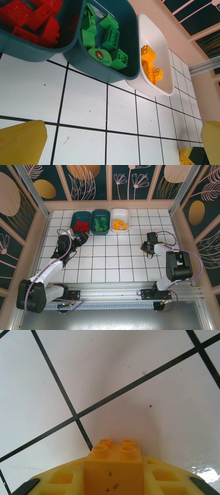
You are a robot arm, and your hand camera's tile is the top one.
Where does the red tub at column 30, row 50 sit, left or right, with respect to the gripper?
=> For the red tub at column 30, row 50, it's left.
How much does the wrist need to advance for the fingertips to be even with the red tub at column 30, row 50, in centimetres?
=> 11.3 cm ahead.
